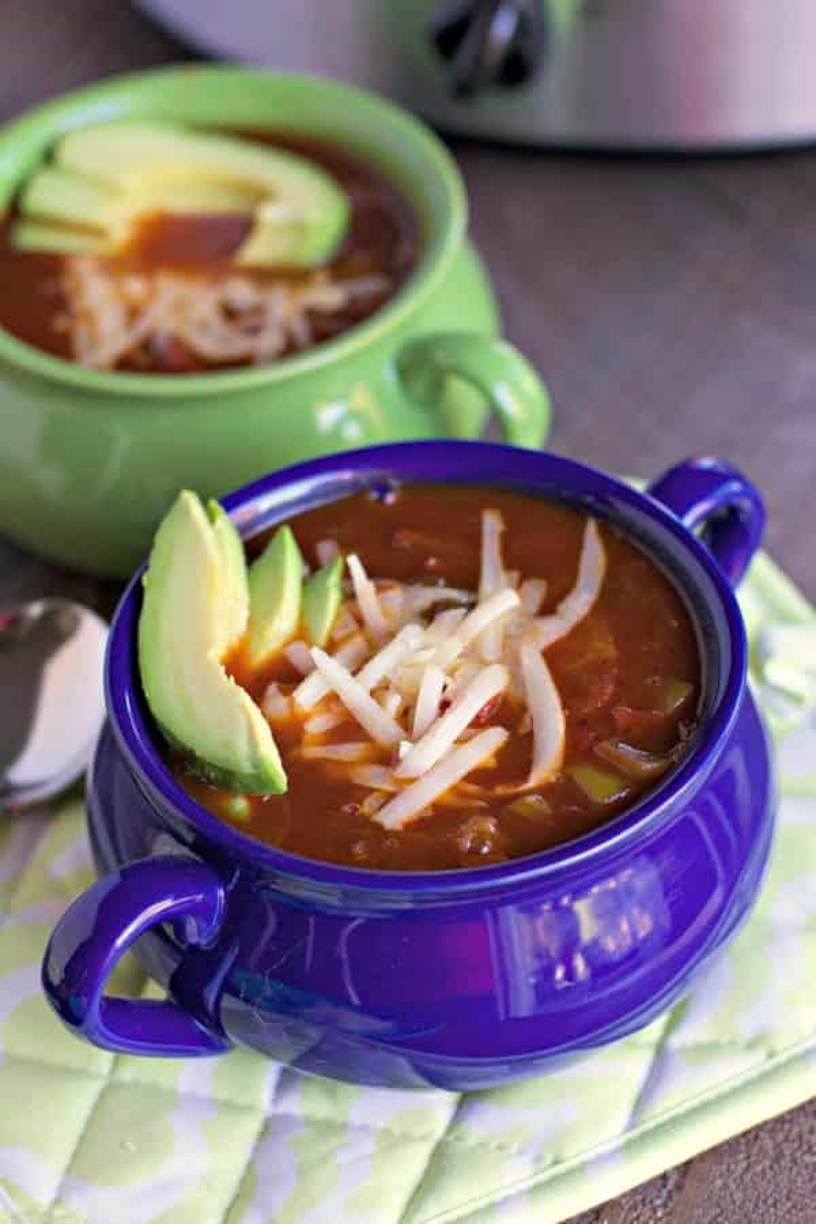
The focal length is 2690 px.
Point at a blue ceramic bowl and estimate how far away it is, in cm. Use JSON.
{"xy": [446, 926], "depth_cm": 48.8}
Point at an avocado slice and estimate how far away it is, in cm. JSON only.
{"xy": [189, 182], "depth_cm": 71.4}
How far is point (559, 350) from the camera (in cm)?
75.8
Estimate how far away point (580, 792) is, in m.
0.505
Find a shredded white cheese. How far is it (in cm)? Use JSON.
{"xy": [441, 778], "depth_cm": 50.6}
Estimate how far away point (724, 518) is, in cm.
58.8
